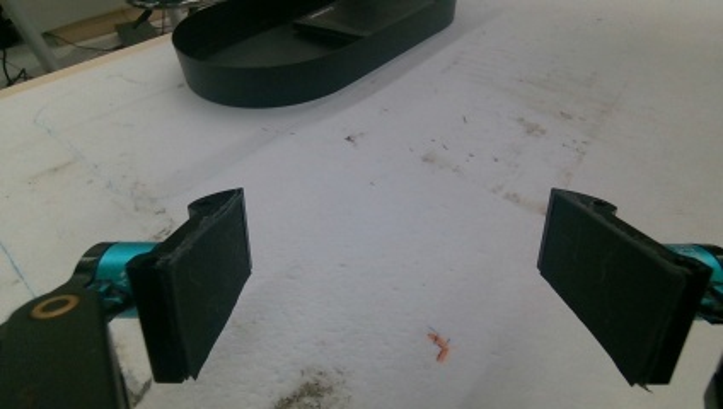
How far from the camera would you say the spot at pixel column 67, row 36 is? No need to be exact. 1.77 m
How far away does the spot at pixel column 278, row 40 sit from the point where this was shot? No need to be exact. 0.35 m
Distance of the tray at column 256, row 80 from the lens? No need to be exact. 0.25 m
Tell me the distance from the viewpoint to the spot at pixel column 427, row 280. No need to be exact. 0.16 m
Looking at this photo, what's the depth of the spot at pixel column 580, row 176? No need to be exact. 0.21 m
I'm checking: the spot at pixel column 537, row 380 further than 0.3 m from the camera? nope
